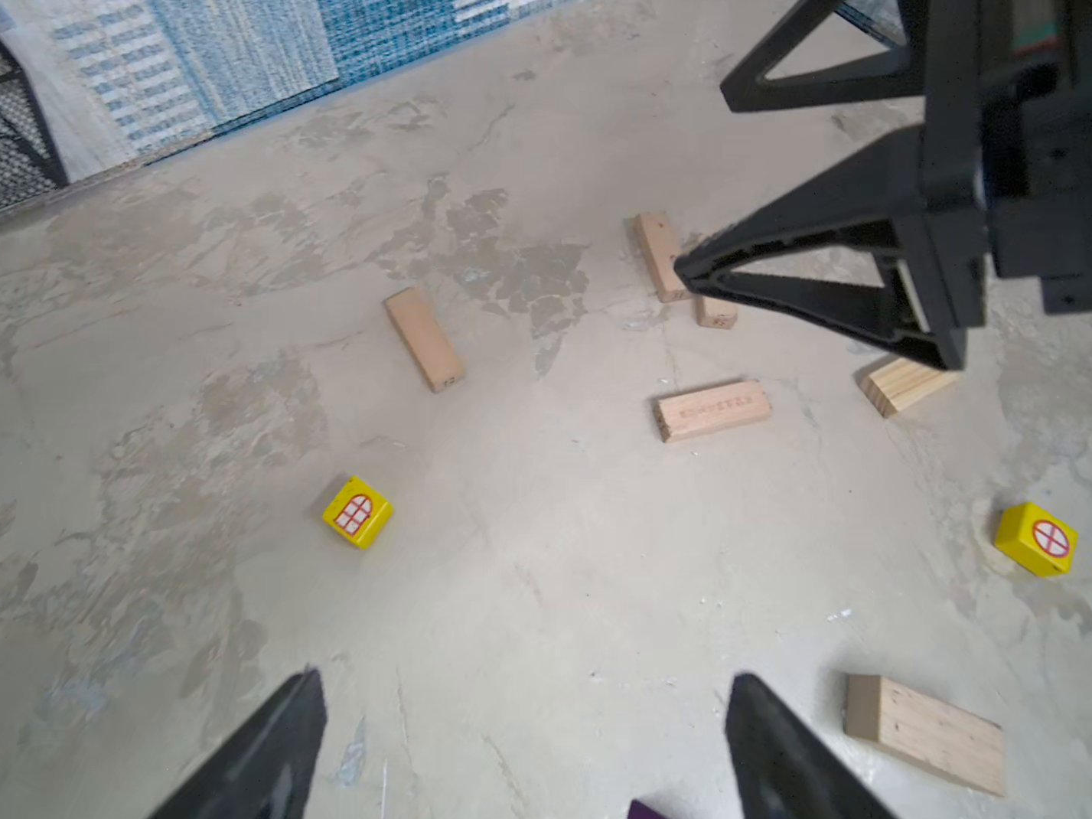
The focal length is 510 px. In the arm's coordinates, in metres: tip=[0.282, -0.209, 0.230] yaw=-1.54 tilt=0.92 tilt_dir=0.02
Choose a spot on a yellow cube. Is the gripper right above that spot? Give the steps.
Yellow cube: pixel (1037, 540)
Spot straight below the gripper: (515, 635)
Error right in the picture: about 0.314 m
Error up in the picture: about 0.043 m
Picture right, in the arm's axes = (cos(yaw), sin(yaw)) = (cos(-1.54), sin(-1.54)) = (0.031, -1.000)
Picture up, in the arm's axes = (-sin(yaw), cos(yaw)) = (1.000, 0.031)
Move = error right * picture right + error up * picture up = 0.314 * (0.031, -1.000) + 0.043 * (1.000, 0.031) = (0.053, -0.313) m
New position = tip + move = (0.282, -0.209) + (0.053, -0.313) = (0.335, -0.522) m
Length of the move = sqrt(0.053^2 + (-0.313)^2) = 0.317 m
Lined up (within 0.02 m)? 0.317 >= 0.02, so no
